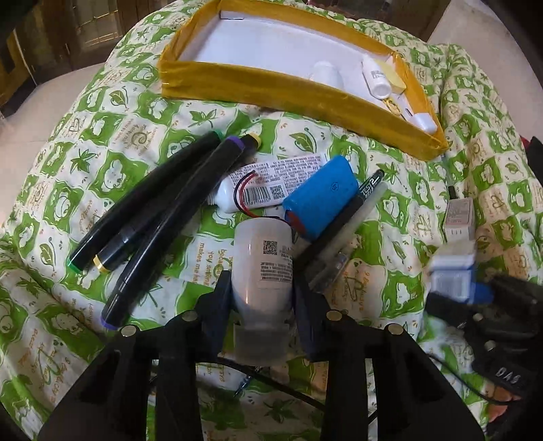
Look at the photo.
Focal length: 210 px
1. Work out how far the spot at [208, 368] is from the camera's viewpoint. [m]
0.101 m
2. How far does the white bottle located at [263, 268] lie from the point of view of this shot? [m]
0.100 m
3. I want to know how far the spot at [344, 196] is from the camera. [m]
0.148 m
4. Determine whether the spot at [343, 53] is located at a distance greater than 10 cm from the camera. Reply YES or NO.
YES
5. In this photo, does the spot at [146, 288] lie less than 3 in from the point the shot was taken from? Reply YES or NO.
NO
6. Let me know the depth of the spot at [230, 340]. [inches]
4.3 in
